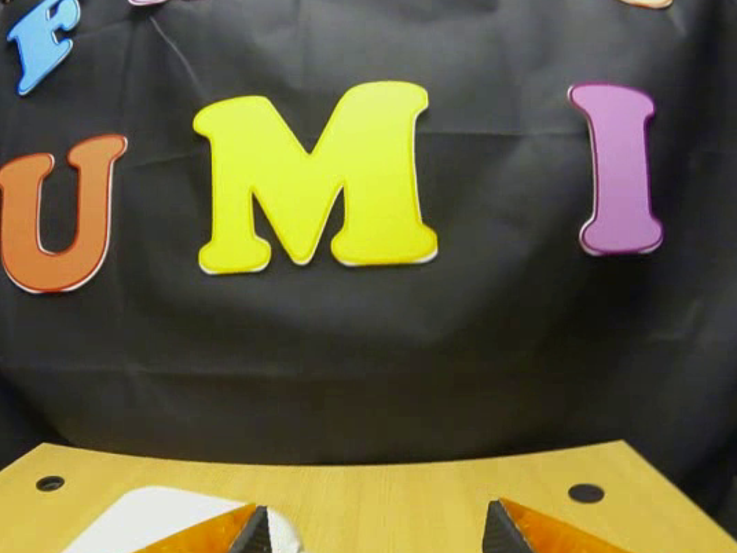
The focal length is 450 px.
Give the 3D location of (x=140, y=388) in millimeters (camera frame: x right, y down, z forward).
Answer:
(-362, 190, 600)

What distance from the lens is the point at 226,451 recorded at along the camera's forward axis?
0.61 m

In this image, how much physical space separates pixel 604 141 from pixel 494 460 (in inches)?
23.14

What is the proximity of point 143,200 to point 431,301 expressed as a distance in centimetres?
46.2

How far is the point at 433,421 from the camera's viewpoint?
607 millimetres

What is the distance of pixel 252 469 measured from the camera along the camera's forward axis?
0.59m

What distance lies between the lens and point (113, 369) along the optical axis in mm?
599

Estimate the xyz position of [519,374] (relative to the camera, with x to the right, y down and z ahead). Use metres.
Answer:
(0.223, 0.162, 0.601)

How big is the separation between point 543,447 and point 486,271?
1.114 feet

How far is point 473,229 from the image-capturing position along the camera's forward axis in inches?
23.02

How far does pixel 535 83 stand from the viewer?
581 mm

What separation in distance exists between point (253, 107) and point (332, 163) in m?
0.16

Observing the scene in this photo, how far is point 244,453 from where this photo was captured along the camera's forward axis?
0.61 meters

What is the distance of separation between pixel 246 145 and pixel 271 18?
269mm

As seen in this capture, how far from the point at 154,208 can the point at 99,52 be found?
40.9 centimetres

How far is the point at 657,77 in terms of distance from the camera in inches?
22.33

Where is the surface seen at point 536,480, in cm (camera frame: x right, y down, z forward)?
(24.1, 32.6, 52.4)

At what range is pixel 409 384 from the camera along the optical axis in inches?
23.71
